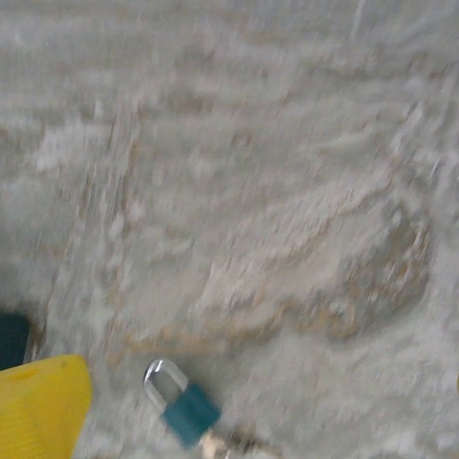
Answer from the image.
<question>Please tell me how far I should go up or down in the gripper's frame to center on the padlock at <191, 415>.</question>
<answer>0.101 m down</answer>
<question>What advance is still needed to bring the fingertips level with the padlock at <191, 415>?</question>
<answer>0.064 m</answer>
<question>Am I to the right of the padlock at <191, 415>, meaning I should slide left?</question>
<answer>Yep</answer>
